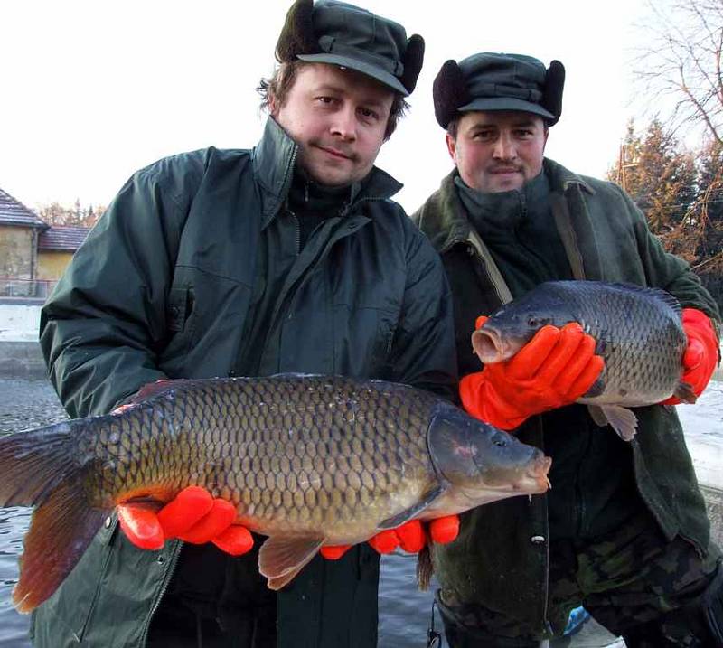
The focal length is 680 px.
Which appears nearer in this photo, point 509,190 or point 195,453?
point 195,453

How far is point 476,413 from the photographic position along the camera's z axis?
8.20 ft

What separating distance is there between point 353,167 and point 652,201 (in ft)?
77.8

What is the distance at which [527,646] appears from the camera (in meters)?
2.77

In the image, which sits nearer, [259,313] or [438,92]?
[259,313]

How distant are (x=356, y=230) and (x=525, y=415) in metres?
0.91

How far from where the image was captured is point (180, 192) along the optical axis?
7.02ft

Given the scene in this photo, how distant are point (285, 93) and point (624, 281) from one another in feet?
5.41

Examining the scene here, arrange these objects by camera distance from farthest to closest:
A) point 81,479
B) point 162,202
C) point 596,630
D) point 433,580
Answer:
point 433,580 → point 596,630 → point 162,202 → point 81,479

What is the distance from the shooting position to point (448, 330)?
2.43 meters

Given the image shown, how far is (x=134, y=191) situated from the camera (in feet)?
6.98

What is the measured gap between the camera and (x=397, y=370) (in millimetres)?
2430

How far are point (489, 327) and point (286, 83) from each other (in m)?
1.12

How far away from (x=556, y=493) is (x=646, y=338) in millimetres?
721

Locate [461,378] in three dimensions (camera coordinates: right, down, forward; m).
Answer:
(0.41, 0.22, 2.77)

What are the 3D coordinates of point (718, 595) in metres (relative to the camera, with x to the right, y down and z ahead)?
(1.40, 1.06, 2.66)

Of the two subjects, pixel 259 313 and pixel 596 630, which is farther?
pixel 596 630

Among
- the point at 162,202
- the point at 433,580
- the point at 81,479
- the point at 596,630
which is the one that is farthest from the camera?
the point at 433,580

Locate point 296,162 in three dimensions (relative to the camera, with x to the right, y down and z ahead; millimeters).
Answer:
(-213, -534, 2244)

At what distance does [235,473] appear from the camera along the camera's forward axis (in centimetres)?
188

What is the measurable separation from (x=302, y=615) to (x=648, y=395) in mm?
1518

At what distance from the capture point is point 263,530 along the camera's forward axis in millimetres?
1937

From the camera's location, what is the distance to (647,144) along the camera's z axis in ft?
85.9
